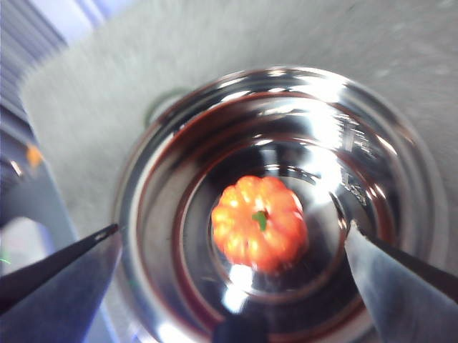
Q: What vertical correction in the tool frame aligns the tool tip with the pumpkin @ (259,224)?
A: down 0.055 m
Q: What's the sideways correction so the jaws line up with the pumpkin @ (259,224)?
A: right 0.019 m
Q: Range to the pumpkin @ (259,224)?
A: roughly 0.247 m
